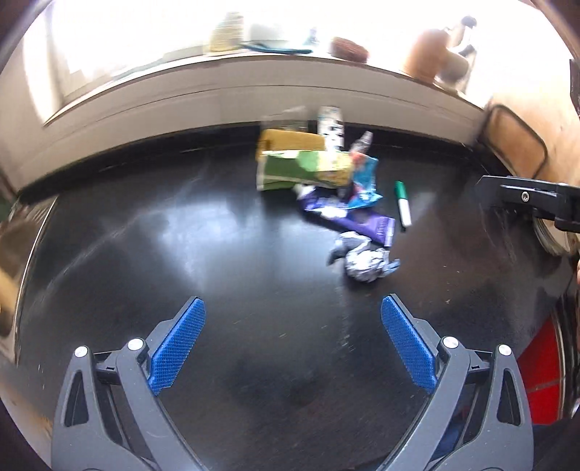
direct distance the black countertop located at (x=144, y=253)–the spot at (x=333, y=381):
264 mm.
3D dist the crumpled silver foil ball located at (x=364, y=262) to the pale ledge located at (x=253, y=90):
325 mm.
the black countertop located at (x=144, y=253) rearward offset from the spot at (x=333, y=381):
64 mm.
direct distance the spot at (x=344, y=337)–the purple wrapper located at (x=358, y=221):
149 mm.
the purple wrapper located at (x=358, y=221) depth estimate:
283 mm.
